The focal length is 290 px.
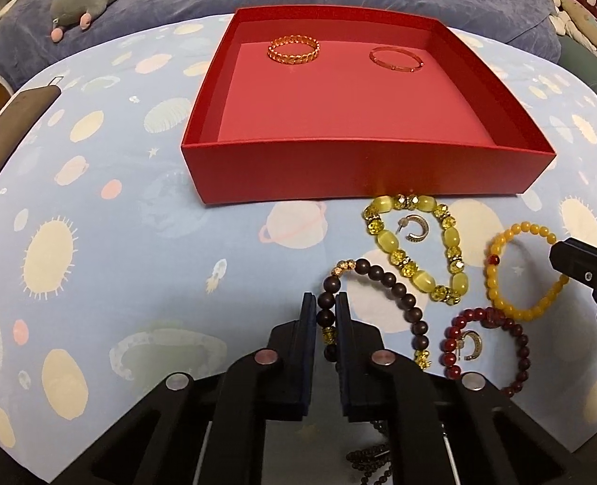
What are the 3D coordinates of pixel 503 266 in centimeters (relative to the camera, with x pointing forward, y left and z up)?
(15.9, -13.6, -1.8)

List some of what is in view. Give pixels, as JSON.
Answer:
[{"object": "dark red bracelet", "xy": [514, 334]}, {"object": "dark wood bead bracelet", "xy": [391, 282]}, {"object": "orange bead bracelet", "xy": [514, 311]}, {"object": "yellow-green bead bracelet", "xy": [391, 244]}, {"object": "dark necklace", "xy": [372, 462]}, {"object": "thin rose bangle", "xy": [396, 58]}]

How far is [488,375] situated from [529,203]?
0.15 metres

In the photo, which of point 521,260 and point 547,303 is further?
point 521,260

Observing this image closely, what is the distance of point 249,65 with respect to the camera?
0.830 feet

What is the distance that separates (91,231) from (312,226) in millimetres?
157

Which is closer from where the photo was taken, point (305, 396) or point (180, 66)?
point (305, 396)

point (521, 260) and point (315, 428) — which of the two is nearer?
point (315, 428)

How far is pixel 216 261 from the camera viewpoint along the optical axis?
0.16 metres

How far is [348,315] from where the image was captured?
10.7 centimetres

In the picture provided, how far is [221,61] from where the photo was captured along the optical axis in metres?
0.19

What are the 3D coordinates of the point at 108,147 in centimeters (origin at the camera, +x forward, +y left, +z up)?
(20.7, 17.0, 7.9)

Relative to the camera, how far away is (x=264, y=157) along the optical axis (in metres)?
0.14

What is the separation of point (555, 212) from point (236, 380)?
26.7 centimetres

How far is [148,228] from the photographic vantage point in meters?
0.17

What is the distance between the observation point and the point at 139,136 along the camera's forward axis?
211 mm

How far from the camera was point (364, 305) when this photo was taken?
0.15 meters

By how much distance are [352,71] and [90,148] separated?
0.26 metres
